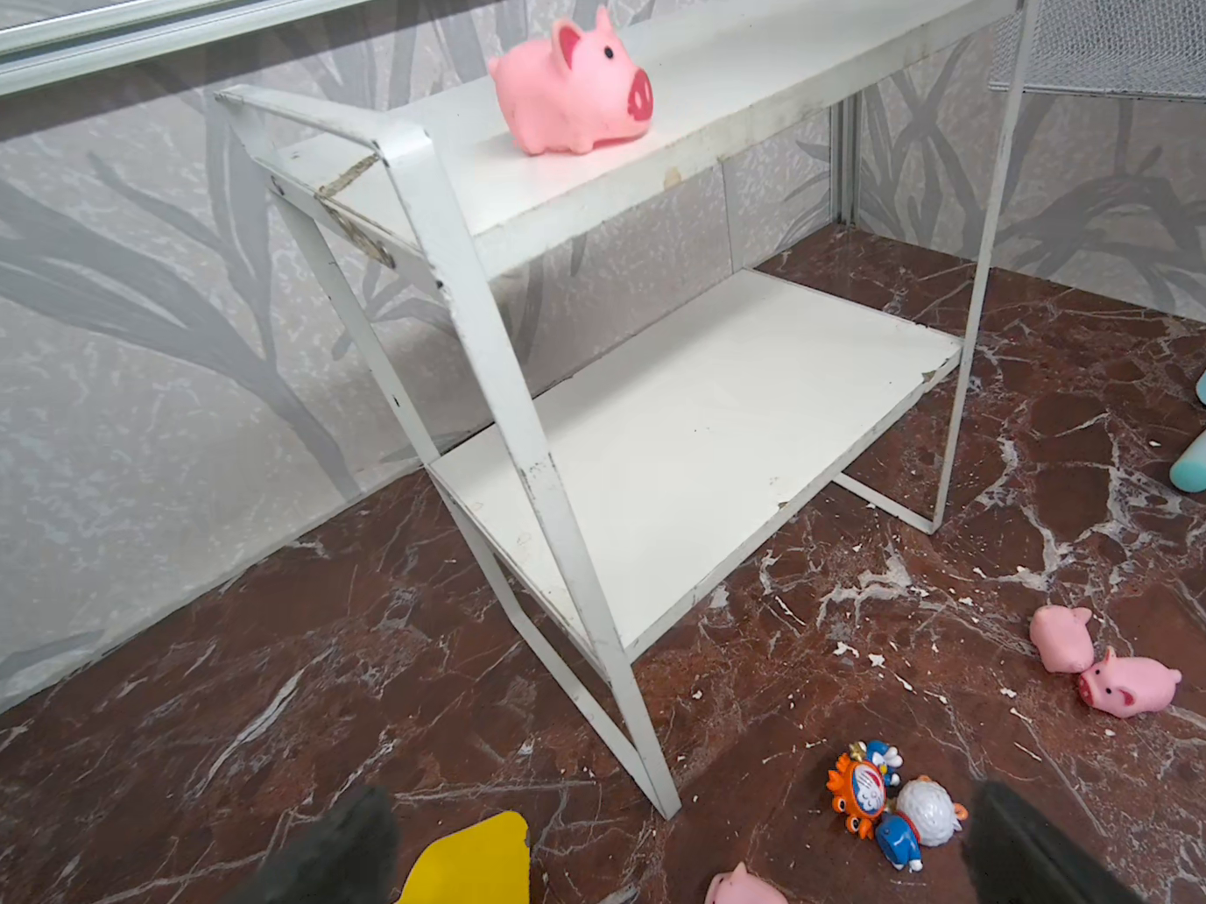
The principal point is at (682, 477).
Question: Determine the 3D coordinates of the pink pig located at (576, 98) in the camera frame, defined as x right, y down, z forward, and express them in centimeters.
Answer: [-3.0, -10.1, 16.6]

